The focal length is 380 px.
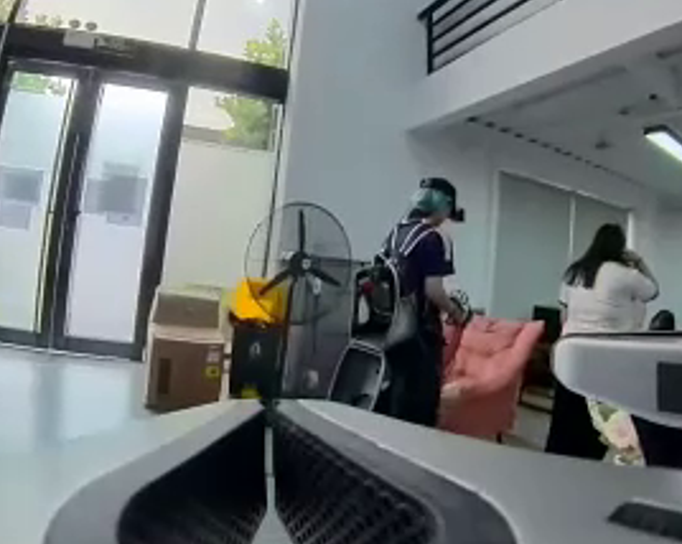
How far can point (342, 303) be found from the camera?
2981mm

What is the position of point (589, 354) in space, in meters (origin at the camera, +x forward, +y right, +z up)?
(0.158, 0.107, -0.038)

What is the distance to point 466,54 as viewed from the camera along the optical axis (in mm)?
2766

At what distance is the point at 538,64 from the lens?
2.171 m

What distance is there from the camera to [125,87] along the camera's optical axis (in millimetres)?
2699

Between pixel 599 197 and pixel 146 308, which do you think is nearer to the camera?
pixel 146 308

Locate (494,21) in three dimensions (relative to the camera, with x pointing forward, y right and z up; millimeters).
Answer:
(2725, 1355, 2012)

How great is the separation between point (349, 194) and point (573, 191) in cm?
318.9

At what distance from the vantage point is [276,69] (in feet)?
10.464

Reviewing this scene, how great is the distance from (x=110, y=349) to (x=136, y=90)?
2272 mm

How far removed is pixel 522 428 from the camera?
305.4cm

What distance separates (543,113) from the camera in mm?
3217

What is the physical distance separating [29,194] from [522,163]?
494.8 centimetres

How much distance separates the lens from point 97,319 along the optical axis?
2.826m

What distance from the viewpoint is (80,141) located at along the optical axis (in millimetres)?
2578

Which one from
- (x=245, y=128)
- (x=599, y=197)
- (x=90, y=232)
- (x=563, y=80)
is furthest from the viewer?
(x=599, y=197)

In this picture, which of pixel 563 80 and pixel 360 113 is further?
pixel 360 113

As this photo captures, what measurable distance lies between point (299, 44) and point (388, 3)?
1.132 metres

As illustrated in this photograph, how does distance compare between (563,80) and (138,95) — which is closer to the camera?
(563,80)

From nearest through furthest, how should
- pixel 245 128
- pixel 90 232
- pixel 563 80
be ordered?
1. pixel 563 80
2. pixel 90 232
3. pixel 245 128

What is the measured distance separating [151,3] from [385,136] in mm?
2523

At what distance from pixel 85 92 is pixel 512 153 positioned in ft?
14.293

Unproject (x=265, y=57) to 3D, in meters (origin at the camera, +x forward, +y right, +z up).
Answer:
(3.178, -0.663, 2.012)
